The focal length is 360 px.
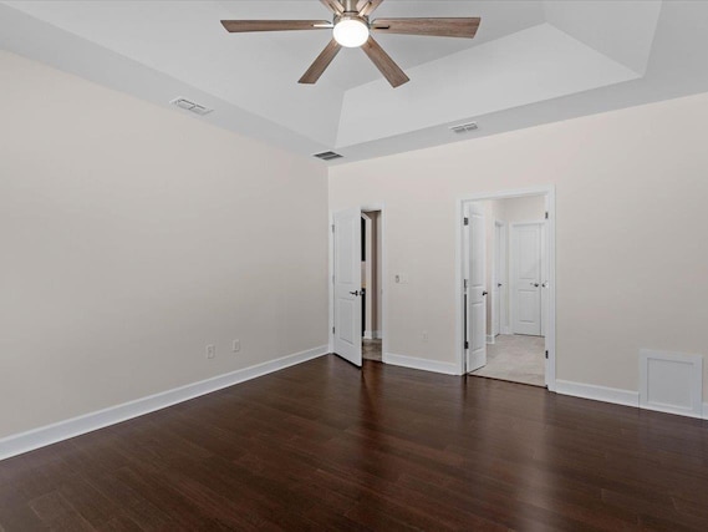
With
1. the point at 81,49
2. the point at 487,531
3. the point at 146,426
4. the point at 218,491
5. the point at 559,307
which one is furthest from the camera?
the point at 559,307

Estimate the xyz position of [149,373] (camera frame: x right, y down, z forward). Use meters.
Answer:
(-1.95, 1.03, 3.57)

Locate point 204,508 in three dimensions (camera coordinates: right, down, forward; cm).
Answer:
(-85, 139, 211)

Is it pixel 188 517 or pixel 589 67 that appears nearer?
pixel 188 517

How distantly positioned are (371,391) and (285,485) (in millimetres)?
1747

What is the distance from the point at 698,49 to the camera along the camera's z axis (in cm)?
247

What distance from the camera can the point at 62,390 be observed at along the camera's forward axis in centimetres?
302

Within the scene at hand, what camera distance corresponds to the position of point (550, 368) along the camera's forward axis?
151 inches

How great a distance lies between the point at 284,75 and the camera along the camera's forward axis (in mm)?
3633

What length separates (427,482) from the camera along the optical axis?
7.45ft

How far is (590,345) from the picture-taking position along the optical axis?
3.63m

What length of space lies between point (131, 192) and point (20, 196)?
776 mm

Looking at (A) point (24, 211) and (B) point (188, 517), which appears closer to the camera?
(B) point (188, 517)

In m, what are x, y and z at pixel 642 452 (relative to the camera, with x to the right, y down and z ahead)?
(2.10, 1.36, 2.56)

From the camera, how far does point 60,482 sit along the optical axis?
2.42 meters

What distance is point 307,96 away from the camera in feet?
13.2

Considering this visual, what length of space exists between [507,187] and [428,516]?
134 inches

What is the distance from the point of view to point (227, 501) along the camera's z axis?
217cm

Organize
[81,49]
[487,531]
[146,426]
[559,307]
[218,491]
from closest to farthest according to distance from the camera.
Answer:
[487,531], [218,491], [81,49], [146,426], [559,307]

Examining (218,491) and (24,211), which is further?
(24,211)

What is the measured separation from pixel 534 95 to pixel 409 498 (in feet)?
11.2

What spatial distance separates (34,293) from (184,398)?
164cm

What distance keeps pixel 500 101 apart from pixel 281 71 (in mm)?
2147
